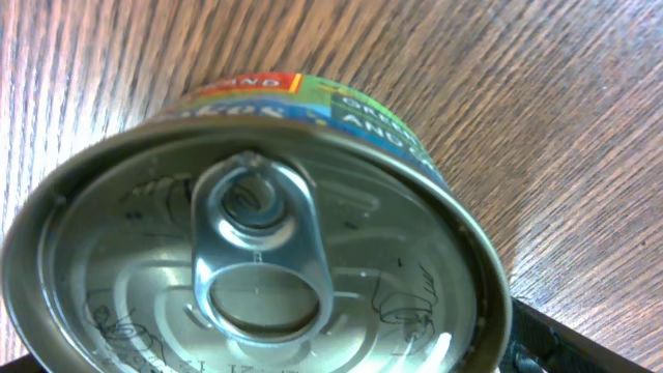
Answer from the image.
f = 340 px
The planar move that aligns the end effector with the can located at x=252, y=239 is 0.013 metres left and 0.038 metres up.
